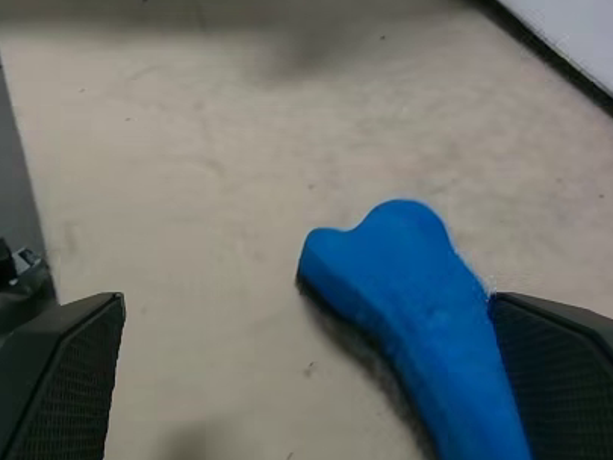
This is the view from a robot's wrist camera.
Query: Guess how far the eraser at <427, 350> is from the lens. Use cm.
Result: 13.1 cm or so.
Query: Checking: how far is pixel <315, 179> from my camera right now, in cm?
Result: 18.5 cm from the camera.
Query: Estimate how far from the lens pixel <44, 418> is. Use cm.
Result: 6.5 cm, roughly.
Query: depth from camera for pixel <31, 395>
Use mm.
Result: I'd say 64 mm.
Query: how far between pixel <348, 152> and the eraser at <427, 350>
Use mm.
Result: Approximately 82 mm.
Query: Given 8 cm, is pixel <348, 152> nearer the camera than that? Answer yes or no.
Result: no
